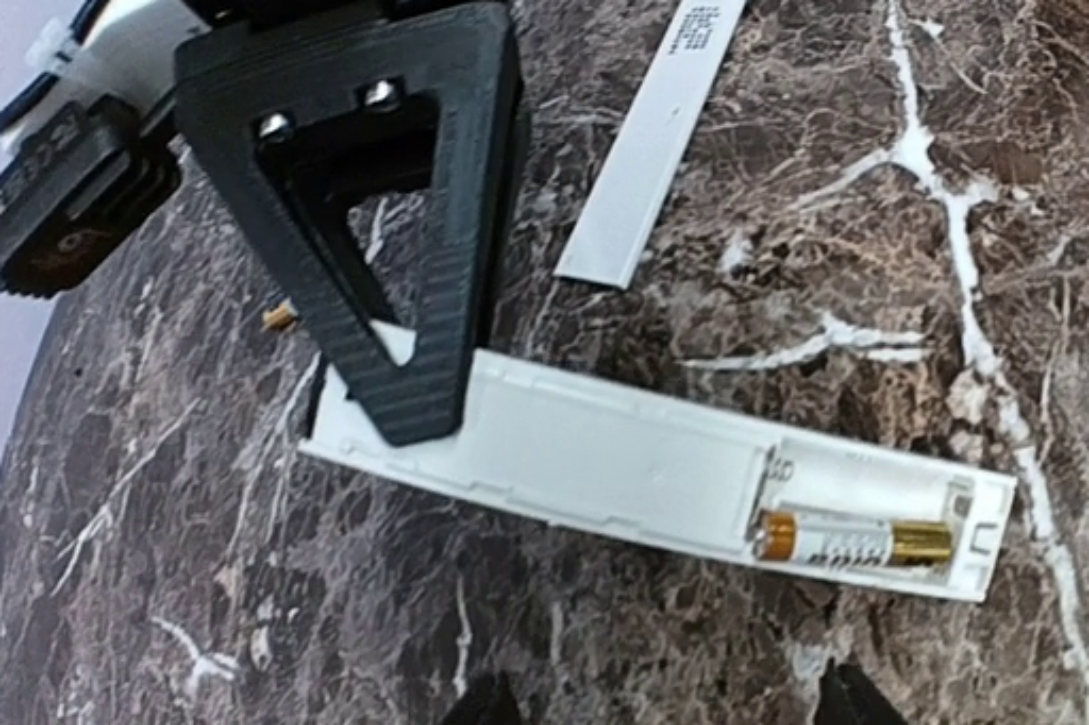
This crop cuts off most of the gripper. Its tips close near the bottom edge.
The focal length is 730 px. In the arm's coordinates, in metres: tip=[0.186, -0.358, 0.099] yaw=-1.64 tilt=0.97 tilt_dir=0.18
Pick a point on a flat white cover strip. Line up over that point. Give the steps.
Flat white cover strip: at (656, 122)
Spot straight below the gripper: (789, 689)
Error right in the picture ~ -0.030 m
Error up in the picture ~ 0.190 m
Picture right, in the arm's axes = (cos(yaw), sin(yaw)) = (cos(-1.64), sin(-1.64)) = (-0.069, -0.998)
Picture up, in the arm's axes = (-sin(yaw), cos(yaw)) = (0.998, -0.069)
Move = error right * picture right + error up * picture up = -0.030 * (-0.069, -0.998) + 0.190 * (0.998, -0.069) = (0.192, 0.017) m
Target = tip + move = (0.186, -0.358) + (0.192, 0.017) = (0.378, -0.341) m
Distance to move = sqrt(0.192**2 + 0.017**2) = 0.193 m
Already lined up (within 0.02 m)? 0.193 >= 0.02, so no
